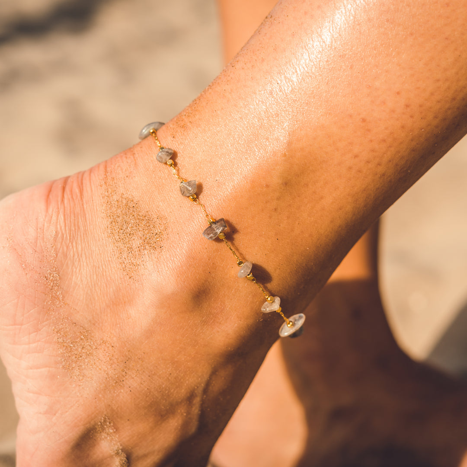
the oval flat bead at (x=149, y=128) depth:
9 in
